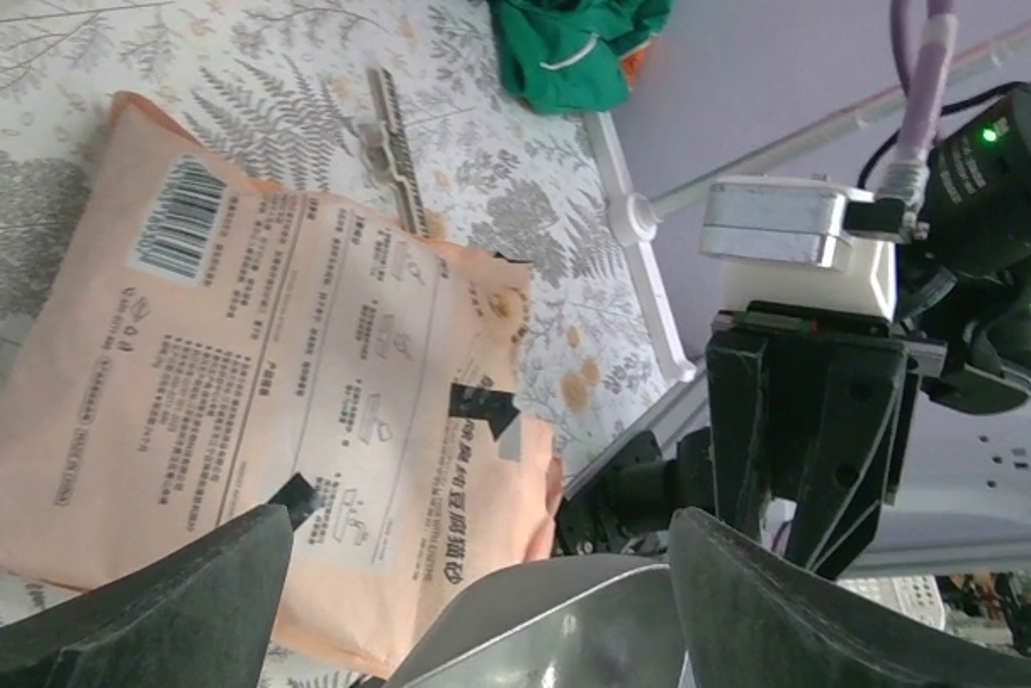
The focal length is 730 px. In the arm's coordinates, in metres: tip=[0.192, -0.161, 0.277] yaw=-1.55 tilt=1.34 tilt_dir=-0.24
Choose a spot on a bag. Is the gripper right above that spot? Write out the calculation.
Bag: pixel (267, 344)
Where the gripper would land: (41, 600)
Offset right in the image ≈ 0.047 m
Offset up in the image ≈ 0.113 m
Image right, in the arm's axes = (cos(yaw), sin(yaw)) = (cos(-1.55), sin(-1.55)) = (0.021, -1.000)
Image up, in the arm's axes = (-sin(yaw), cos(yaw)) = (1.000, 0.021)
Move = offset right × image right + offset up × image up = 0.047 × (0.021, -1.000) + 0.113 × (1.000, 0.021) = (0.114, -0.045) m
Target = tip + move = (0.192, -0.161) + (0.114, -0.045) = (0.306, -0.206) m
Distance to move = √(0.114² + (-0.045)²) = 0.123 m
Lined up (within 0.02 m)? 0.123 ≥ 0.02, so no
